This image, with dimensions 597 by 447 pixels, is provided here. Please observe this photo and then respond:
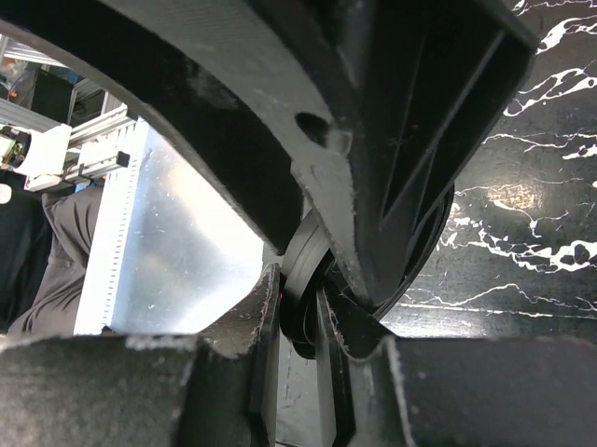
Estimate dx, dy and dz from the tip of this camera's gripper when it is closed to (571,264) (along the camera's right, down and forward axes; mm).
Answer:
(231, 13, 158)

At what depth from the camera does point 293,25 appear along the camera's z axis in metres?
0.04

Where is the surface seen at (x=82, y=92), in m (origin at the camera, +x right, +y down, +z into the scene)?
(-1.530, -0.941, 2.517)

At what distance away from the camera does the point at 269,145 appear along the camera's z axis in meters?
0.12

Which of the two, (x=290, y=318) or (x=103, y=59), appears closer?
(x=103, y=59)

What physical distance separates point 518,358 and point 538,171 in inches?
14.56

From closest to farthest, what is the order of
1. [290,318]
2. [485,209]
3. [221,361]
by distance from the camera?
[221,361]
[290,318]
[485,209]

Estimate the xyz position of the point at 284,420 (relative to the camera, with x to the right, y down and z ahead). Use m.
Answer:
(-0.020, 0.222, 0.418)

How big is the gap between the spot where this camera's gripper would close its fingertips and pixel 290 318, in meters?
0.03

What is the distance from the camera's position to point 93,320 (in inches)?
27.11

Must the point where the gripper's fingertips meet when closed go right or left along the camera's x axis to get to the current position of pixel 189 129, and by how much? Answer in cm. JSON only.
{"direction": "left", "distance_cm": 2.8}

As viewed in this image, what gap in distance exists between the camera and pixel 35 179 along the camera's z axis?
0.89 meters

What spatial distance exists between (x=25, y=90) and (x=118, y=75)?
2.71m

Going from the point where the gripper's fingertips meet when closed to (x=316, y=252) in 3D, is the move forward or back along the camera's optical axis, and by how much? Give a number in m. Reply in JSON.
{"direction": "back", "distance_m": 0.035}

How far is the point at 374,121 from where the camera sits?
0.07 meters

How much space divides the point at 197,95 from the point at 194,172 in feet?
1.80

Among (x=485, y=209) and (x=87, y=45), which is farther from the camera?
(x=485, y=209)

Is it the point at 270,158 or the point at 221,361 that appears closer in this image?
the point at 221,361

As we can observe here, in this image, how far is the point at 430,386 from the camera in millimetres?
31

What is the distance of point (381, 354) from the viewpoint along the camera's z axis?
3.7 centimetres

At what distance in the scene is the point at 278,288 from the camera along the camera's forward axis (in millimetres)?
119

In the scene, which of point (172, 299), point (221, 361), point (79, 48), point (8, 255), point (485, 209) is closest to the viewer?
point (221, 361)

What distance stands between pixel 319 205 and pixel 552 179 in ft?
1.10

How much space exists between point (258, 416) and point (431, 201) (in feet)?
0.24

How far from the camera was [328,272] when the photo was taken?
0.12 meters

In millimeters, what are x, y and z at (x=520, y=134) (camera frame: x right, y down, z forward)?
(212, -91, 353)

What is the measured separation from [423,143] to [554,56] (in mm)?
377
